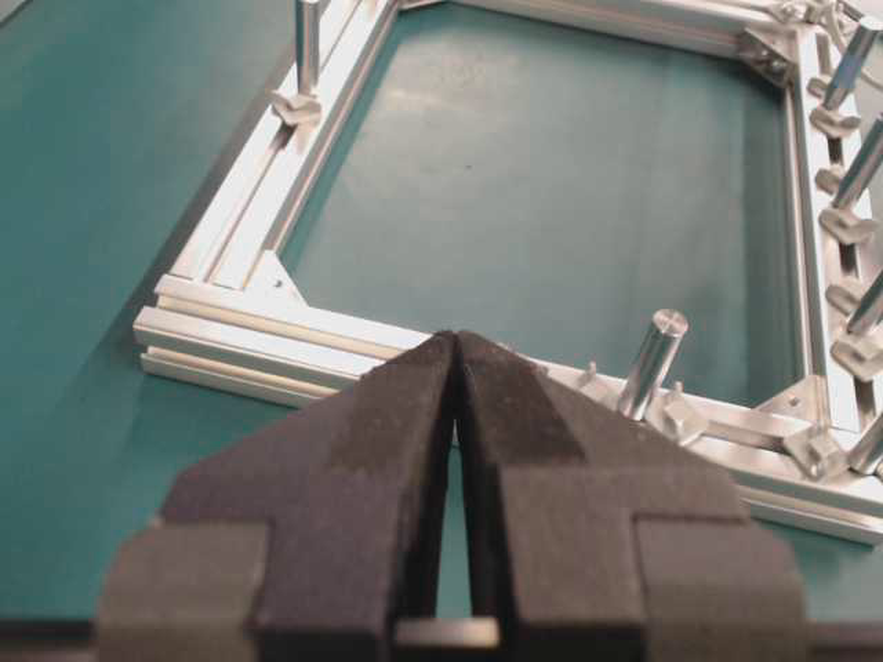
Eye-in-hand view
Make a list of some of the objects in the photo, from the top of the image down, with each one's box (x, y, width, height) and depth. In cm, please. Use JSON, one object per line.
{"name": "silver aluminum frame", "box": [134, 0, 749, 543], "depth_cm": 36.5}
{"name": "silver metal rod", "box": [295, 0, 26, 95], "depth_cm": 42.8}
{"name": "silver metal rod", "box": [822, 15, 61, 95], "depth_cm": 46.8}
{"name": "silver metal rod", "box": [832, 114, 51, 96], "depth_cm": 40.1}
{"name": "silver metal rod", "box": [847, 270, 36, 65], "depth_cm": 35.7}
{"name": "silver metal clamp block", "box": [825, 277, 39, 39], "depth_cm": 38.7}
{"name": "silver metal rod", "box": [618, 309, 70, 112], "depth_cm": 30.6}
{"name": "silver metal clamp block", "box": [575, 361, 43, 50], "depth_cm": 35.0}
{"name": "silver metal clamp block", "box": [644, 382, 67, 65], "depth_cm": 33.7}
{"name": "silver metal rod", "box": [849, 415, 34, 61], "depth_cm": 32.4}

